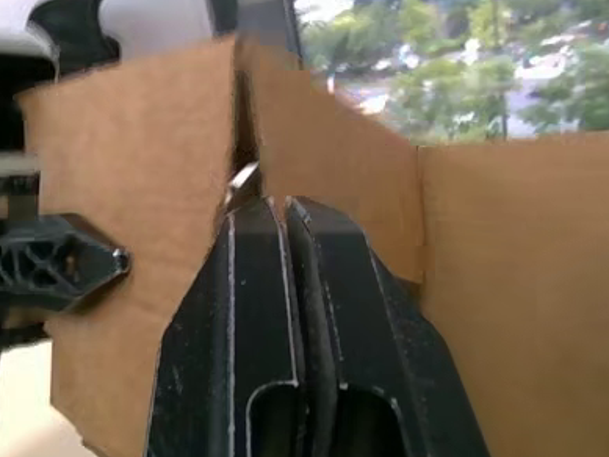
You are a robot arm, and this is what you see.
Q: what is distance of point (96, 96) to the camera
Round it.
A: about 16 cm
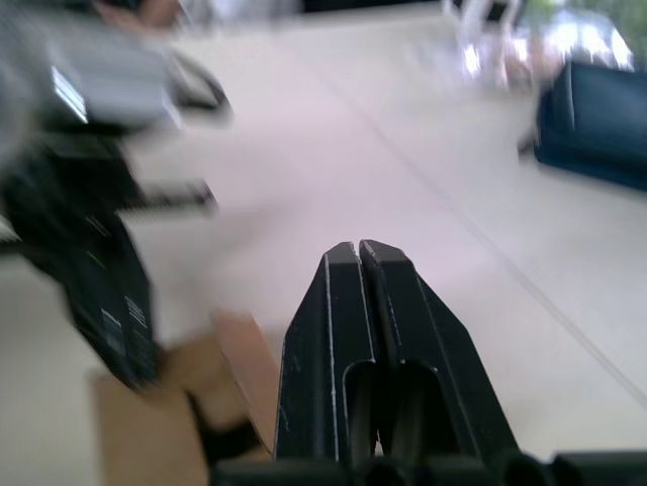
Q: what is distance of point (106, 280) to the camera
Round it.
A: about 15 cm
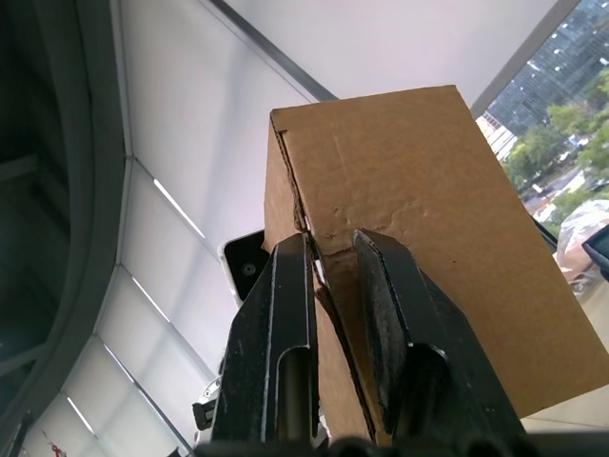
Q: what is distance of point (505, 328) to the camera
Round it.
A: about 10 cm
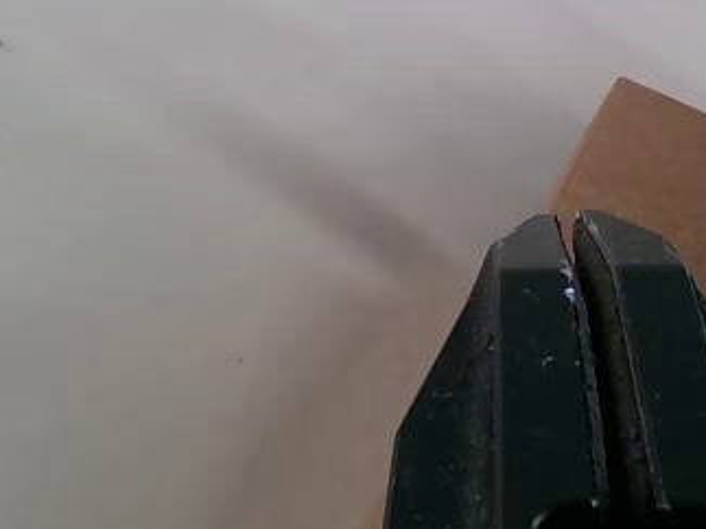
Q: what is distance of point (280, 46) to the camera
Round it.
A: about 21 cm
